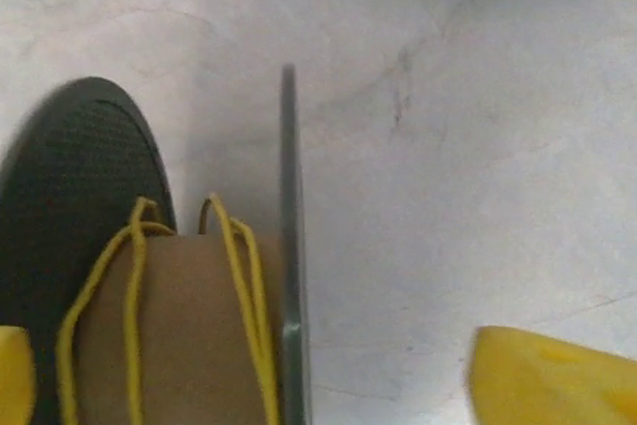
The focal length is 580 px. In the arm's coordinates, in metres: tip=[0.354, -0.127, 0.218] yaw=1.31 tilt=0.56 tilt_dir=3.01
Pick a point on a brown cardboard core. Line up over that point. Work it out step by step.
Brown cardboard core: at (202, 406)
Where the gripper would land: (278, 248)
Offset right in the picture ≈ -0.017 m
Offset up in the picture ≈ -0.027 m
Picture right, in the arm's axes = (cos(yaw), sin(yaw)) = (cos(1.31), sin(1.31)) = (0.258, 0.966)
Picture up, in the arm's axes = (-sin(yaw), cos(yaw)) = (-0.966, 0.258)
Move = offset right · picture right + offset up · picture up = -0.017 · (0.258, 0.966) + (-0.027) · (-0.966, 0.258) = (0.022, -0.023) m
New position = tip + move = (0.354, -0.127) + (0.022, -0.023) = (0.376, -0.150) m
Length of the move = √(0.022² + (-0.023)²) = 0.032 m
Lined up before moving (within 0.02 m)? 0.032 ≥ 0.02, so no
